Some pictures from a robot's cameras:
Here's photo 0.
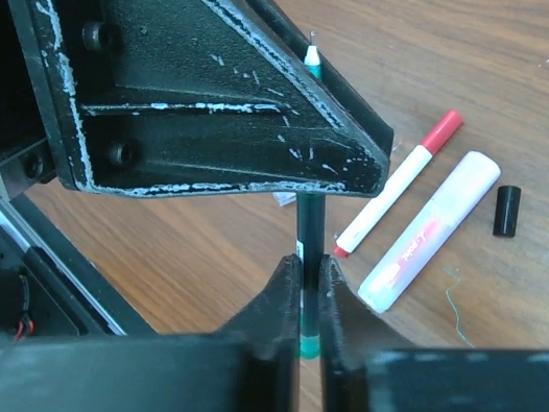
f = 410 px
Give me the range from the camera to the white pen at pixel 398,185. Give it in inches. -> 10.8
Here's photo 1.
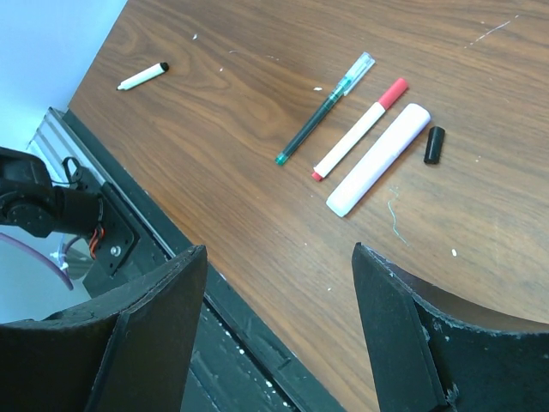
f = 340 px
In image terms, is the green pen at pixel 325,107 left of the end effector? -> No.
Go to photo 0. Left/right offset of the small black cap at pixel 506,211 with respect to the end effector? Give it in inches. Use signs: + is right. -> +4.6
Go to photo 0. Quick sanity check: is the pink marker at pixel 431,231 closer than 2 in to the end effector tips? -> No.
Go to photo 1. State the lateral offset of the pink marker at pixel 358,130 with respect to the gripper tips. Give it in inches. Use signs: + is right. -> +3.0
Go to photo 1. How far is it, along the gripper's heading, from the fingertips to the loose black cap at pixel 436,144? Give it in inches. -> 5.7
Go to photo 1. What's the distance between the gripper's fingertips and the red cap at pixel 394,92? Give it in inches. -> 9.1
